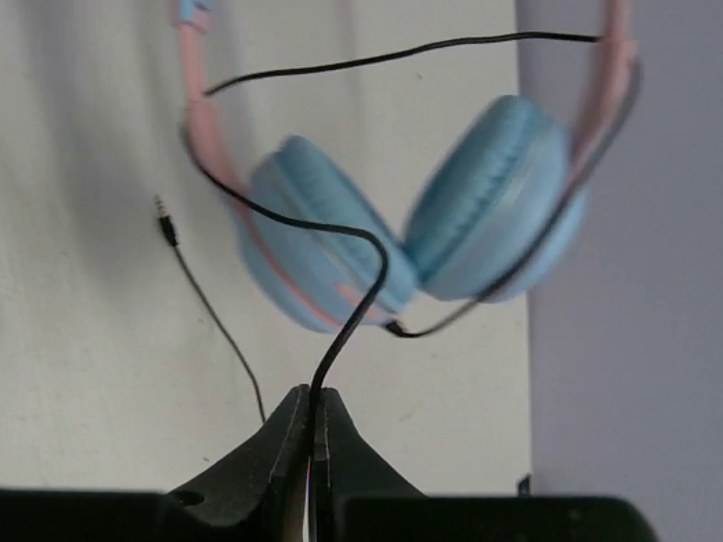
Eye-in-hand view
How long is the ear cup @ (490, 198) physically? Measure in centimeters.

I'd say 8.5 cm.

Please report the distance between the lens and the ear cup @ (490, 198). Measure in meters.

I'd say 0.207 m.

